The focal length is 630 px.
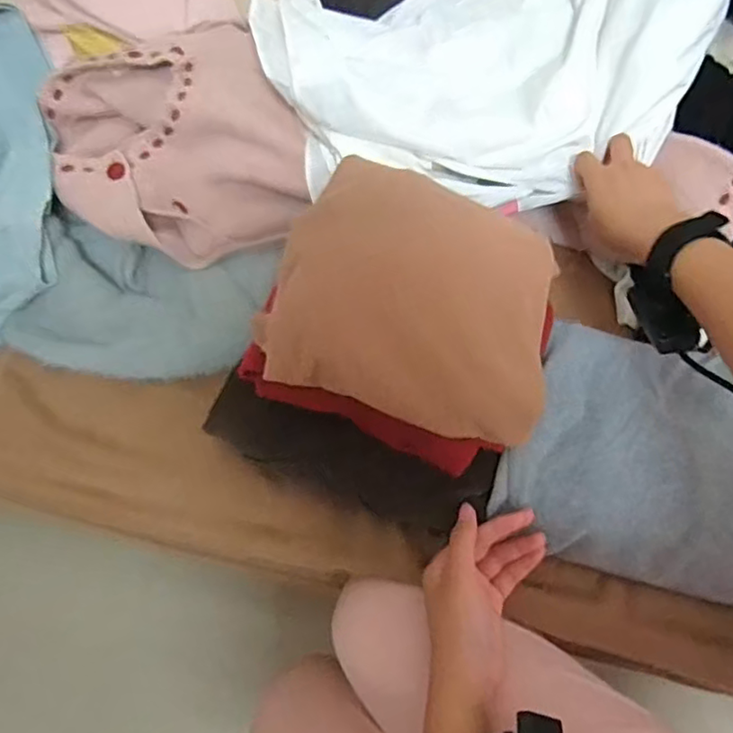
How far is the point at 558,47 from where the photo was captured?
593mm

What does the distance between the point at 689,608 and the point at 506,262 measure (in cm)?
31.0

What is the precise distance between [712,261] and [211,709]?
1178 millimetres

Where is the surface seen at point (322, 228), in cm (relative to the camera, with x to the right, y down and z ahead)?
(-2.8, -9.3, 42.6)

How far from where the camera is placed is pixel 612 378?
1.733ft

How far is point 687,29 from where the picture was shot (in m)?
0.55

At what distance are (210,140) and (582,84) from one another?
375 millimetres

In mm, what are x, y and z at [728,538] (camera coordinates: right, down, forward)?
(269, 127, 444)

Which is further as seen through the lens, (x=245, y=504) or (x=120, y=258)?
(x=120, y=258)

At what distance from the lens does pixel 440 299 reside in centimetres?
43.3

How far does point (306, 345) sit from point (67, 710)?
41.92 inches

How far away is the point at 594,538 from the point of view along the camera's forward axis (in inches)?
18.61

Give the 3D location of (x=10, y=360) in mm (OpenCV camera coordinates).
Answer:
(-339, -8, 651)

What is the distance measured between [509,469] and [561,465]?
0.139 feet

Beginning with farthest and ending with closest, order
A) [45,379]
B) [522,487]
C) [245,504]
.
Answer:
[45,379]
[245,504]
[522,487]

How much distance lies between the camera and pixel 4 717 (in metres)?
1.16

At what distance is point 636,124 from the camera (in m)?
0.57

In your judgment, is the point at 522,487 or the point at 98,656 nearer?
the point at 522,487

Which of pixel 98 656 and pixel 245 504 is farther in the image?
pixel 98 656

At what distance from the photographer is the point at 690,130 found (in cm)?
56.6

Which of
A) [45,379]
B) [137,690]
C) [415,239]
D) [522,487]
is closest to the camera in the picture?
[415,239]

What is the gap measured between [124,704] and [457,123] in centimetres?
115.1

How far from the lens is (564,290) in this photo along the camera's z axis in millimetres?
629
